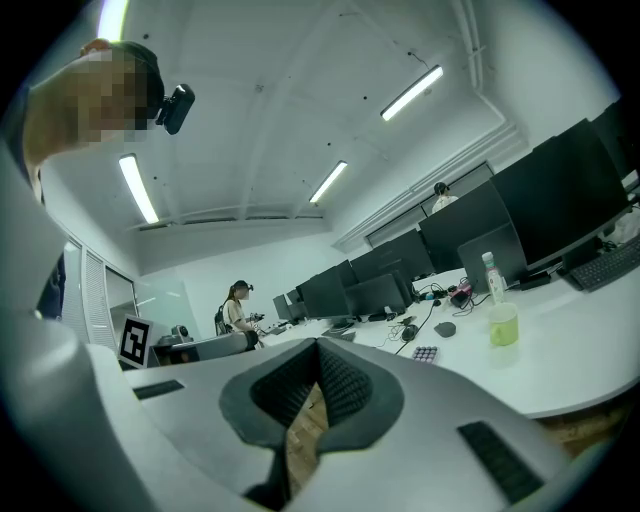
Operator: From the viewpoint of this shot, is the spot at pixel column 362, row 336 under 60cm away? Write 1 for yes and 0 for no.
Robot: 0
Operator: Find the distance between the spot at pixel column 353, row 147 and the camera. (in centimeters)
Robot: 265.1cm
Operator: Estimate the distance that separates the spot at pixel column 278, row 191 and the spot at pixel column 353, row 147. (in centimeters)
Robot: 190.3cm
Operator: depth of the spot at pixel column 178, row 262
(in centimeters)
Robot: 233.3cm
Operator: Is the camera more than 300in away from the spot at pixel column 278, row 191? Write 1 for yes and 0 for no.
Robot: 0
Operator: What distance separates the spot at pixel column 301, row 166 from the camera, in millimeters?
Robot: 2814mm
